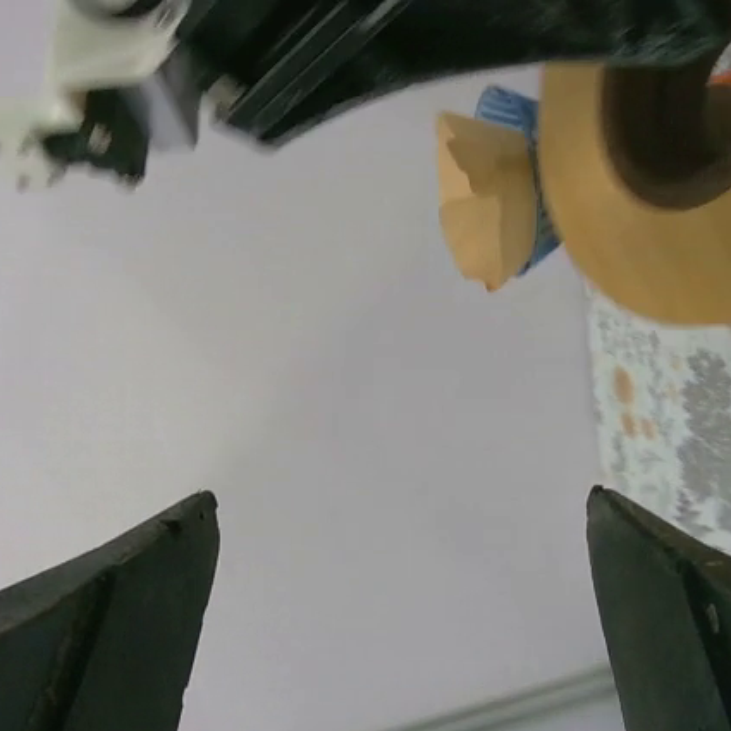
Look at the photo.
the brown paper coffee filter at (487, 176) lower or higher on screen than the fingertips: Higher.
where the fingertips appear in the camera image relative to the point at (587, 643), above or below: Above.
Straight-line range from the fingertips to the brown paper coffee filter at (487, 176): 21 cm.
